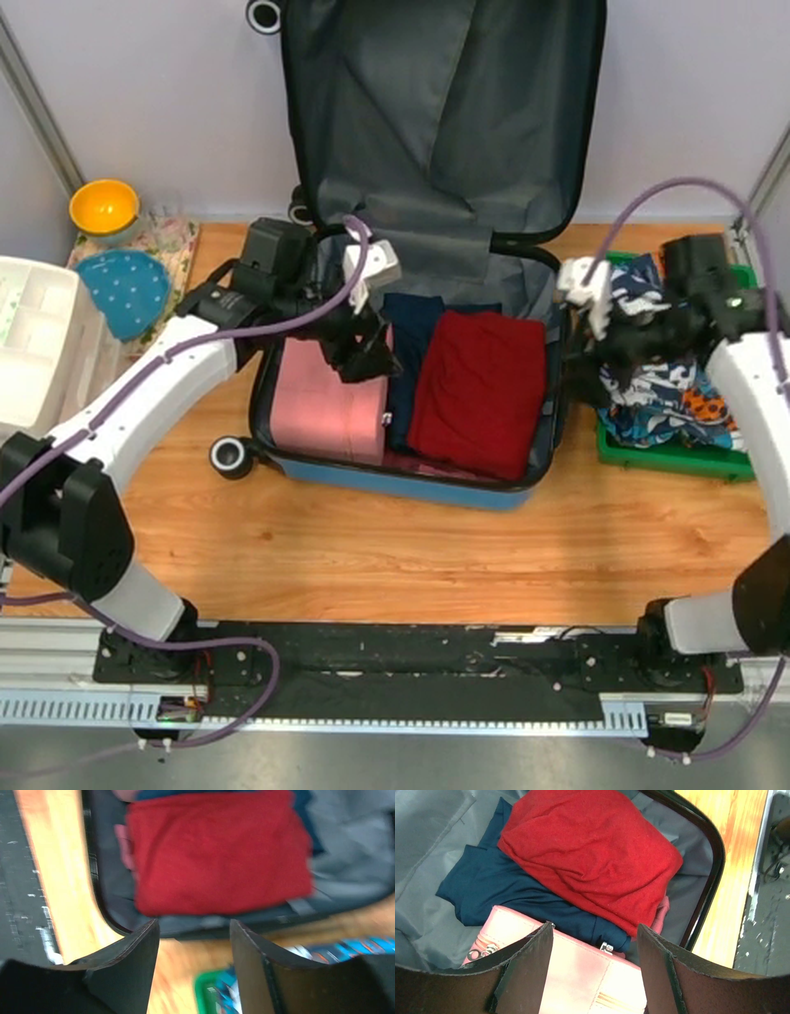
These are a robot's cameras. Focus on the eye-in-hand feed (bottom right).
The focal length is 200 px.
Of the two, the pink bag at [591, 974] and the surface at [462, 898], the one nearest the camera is the pink bag at [591, 974].
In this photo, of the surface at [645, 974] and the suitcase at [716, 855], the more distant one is the suitcase at [716, 855].
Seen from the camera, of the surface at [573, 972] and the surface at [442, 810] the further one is the surface at [442, 810].
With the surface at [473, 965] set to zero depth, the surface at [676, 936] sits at 19.8 cm.
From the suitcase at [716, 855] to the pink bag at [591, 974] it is 23.4 cm.
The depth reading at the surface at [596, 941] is 25.9 cm.
